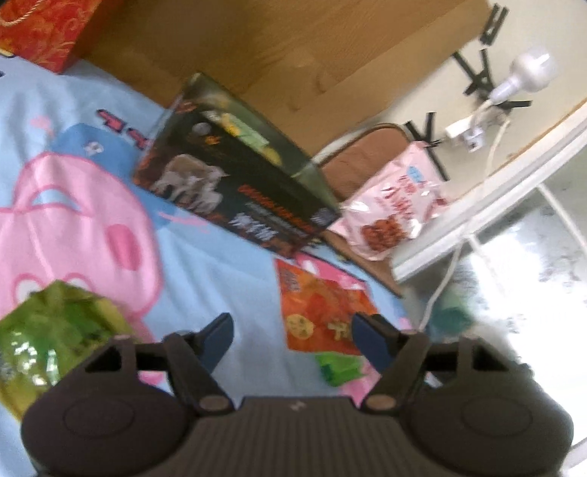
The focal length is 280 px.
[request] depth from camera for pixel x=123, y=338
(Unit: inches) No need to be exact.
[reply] 3 inches
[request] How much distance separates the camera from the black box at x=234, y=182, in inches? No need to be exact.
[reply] 9 inches
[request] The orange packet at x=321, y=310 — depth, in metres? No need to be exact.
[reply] 0.31 metres
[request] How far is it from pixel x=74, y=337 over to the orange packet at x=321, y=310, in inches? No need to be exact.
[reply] 10 inches
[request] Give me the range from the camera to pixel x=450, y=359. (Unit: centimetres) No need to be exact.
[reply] 8 centimetres
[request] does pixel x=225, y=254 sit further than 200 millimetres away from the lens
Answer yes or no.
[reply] yes
